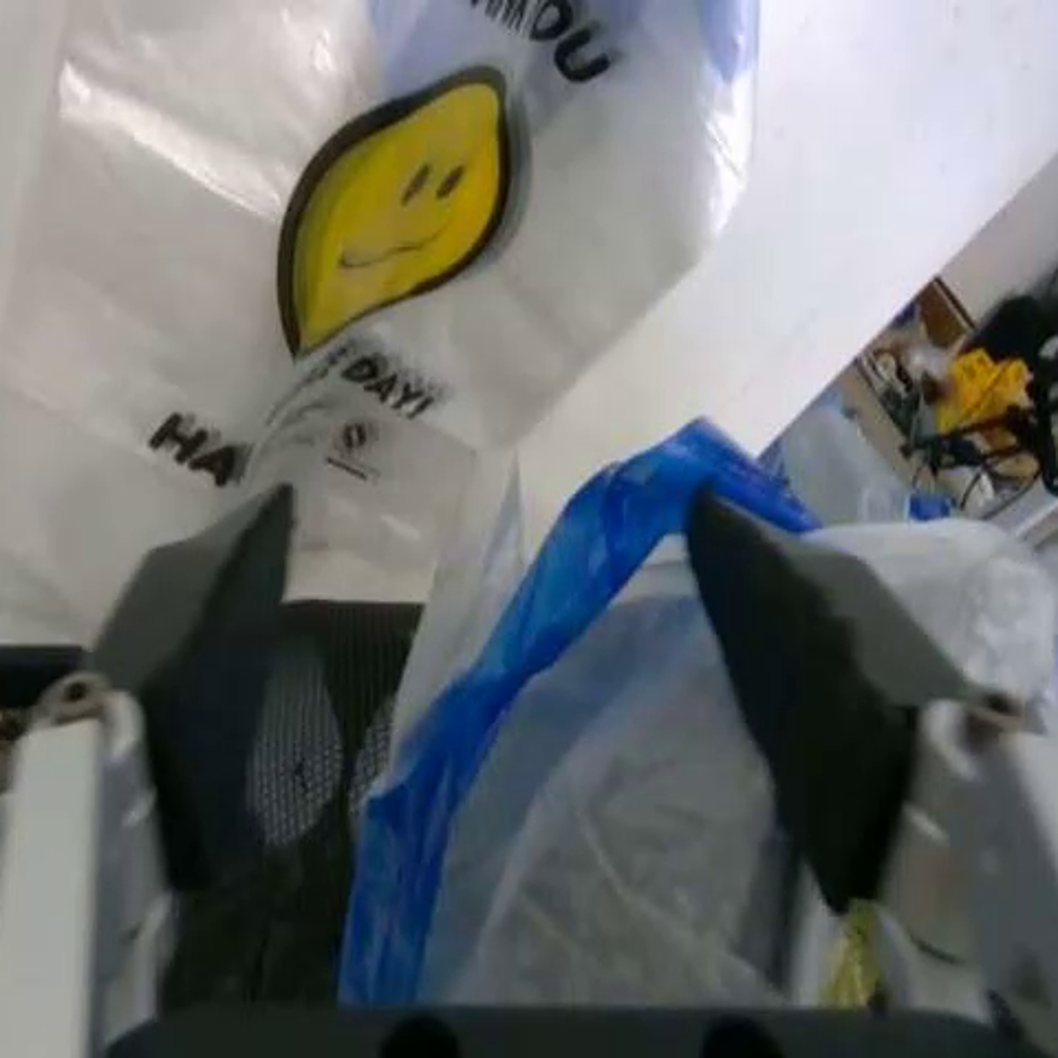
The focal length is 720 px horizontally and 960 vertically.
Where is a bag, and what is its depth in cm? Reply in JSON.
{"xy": [338, 232], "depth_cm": 25.8}
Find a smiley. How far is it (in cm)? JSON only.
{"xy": [397, 208], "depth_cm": 27.9}
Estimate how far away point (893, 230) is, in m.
0.528
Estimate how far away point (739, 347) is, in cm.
55.3
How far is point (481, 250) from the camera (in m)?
0.368
